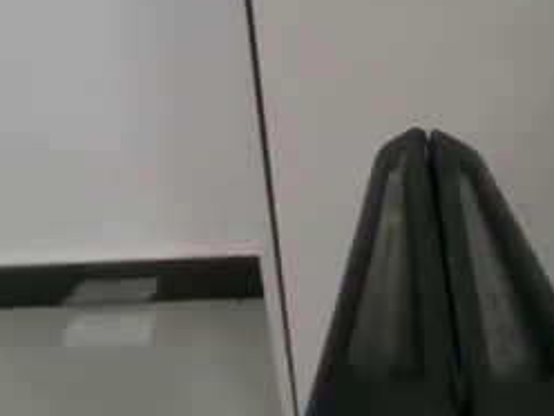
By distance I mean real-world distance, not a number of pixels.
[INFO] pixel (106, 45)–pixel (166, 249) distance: 10.0 inches.
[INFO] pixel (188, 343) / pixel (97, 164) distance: 8.8 inches.
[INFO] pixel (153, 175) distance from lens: 29.6 inches.
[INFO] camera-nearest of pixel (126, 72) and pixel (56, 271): Pixel (126, 72).
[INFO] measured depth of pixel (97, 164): 29.2 inches.
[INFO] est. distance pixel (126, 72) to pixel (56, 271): 11.1 inches.
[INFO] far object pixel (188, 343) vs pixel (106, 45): Pixel (188, 343).
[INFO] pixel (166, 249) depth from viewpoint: 32.3 inches.
